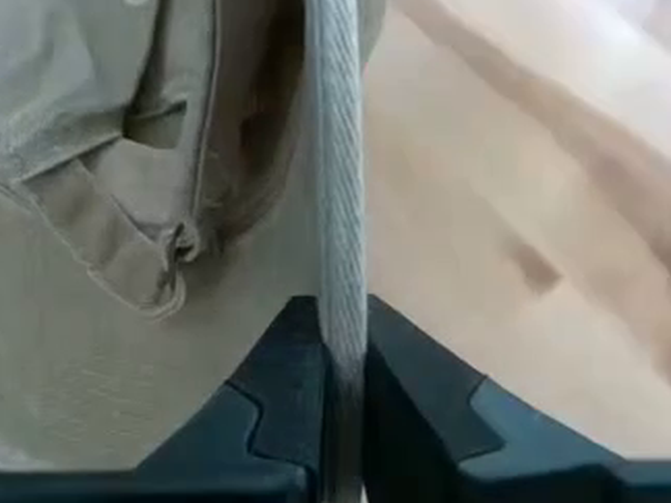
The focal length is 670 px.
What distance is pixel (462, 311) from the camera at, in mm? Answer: Estimated at 224 millimeters.
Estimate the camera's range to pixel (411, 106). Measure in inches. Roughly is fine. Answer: About 10 inches from the camera.
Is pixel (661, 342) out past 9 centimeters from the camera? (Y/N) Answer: Y
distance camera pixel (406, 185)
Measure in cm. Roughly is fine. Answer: Roughly 24 centimeters from the viewpoint.
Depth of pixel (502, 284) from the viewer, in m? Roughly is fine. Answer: 0.23 meters.
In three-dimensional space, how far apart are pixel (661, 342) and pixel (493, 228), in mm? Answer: approx 60 millimeters
